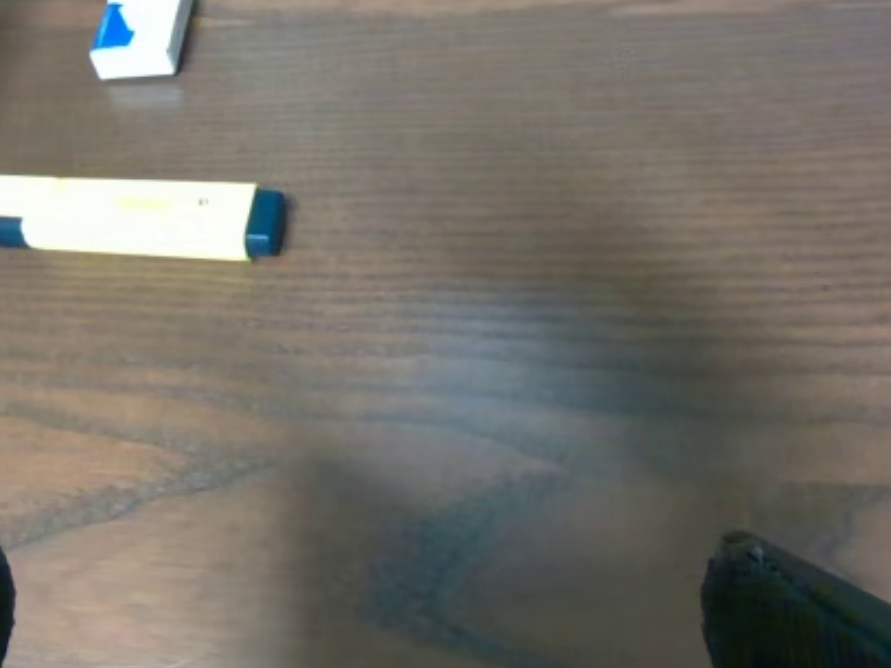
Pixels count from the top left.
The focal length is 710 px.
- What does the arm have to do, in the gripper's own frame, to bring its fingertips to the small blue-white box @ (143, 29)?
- left by 81 mm, up by 64 mm, forward by 219 mm
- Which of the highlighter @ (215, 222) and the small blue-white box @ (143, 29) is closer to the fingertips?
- the highlighter
